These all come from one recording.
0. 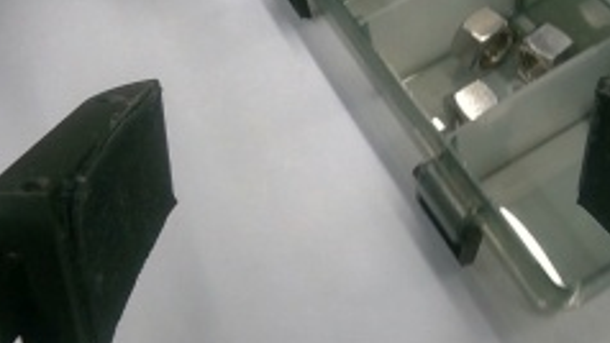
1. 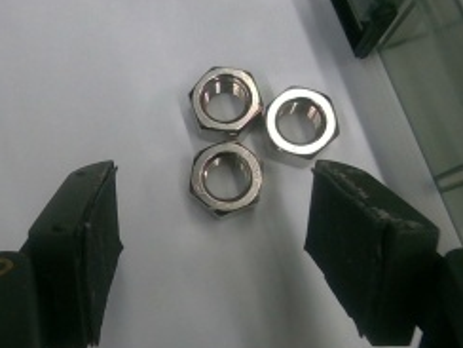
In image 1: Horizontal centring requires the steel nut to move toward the left.
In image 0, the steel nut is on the right.
